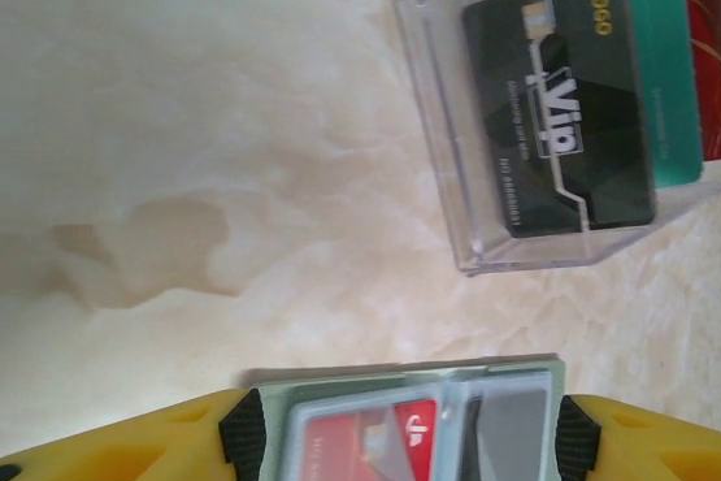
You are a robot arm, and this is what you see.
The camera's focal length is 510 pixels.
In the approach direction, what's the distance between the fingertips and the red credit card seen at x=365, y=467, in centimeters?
Around 4.1 cm forward.
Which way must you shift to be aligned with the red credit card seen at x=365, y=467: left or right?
From what I can see, left.
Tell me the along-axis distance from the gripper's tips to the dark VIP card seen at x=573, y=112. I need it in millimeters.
Approx. 110 mm.
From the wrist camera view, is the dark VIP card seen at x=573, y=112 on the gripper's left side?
no
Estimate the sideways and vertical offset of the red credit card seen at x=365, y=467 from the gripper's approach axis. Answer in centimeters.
Shift 1.4 cm left and 6.4 cm down.
